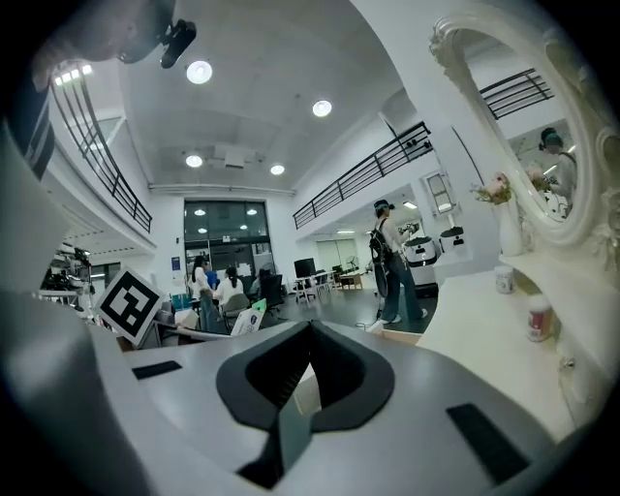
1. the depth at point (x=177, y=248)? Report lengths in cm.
381.3
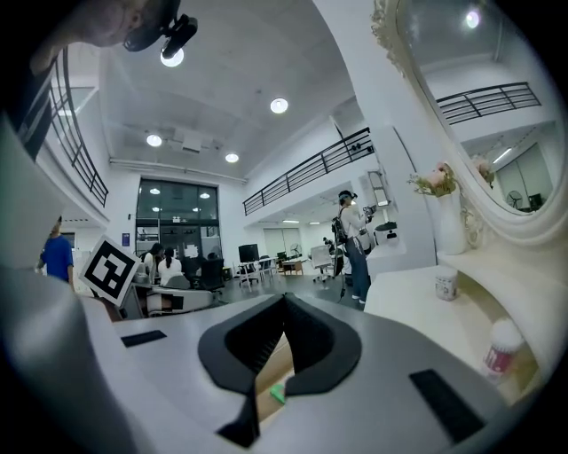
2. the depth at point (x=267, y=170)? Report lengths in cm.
525.7
